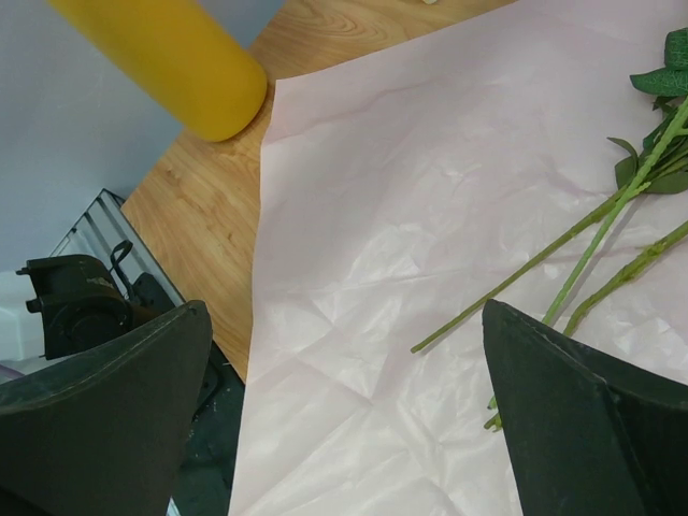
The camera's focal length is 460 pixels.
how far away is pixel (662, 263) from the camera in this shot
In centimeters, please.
approximately 30.4 cm

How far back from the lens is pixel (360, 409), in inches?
approximately 14.6 in

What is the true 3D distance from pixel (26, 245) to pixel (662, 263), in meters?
approximately 0.758 m

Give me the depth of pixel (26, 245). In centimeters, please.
approximately 65.9 cm

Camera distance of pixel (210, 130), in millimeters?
approximately 560 mm

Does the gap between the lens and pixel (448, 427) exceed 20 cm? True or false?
true

